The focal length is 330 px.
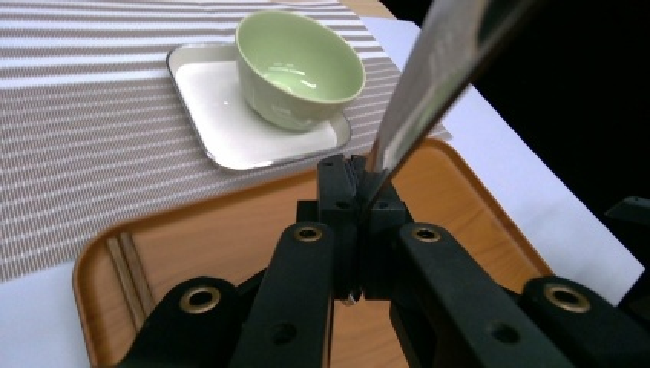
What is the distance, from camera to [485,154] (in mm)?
439

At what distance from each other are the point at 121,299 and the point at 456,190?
0.33 metres

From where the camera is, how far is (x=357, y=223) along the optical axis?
8.7 centimetres

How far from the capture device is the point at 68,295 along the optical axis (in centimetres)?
19.4

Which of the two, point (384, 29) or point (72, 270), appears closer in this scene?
point (72, 270)

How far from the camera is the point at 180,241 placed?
0.23m

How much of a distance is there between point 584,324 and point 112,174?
0.27 metres

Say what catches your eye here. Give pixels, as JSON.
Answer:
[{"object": "spoon", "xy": [433, 72]}]

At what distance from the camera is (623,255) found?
42.5 cm

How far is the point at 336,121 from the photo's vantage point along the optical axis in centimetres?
34.7

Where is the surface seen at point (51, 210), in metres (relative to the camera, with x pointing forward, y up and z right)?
(0.214, -0.017, -0.178)

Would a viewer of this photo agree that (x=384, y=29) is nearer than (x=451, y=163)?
No

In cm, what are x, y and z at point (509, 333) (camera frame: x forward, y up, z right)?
(5.0, -2.2, 2.8)

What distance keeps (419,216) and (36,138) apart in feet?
1.04

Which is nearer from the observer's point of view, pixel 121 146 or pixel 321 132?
pixel 121 146

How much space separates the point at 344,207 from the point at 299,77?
11.56 inches

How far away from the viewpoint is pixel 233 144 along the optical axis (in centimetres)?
29.4

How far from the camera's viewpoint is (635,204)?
0.28 meters
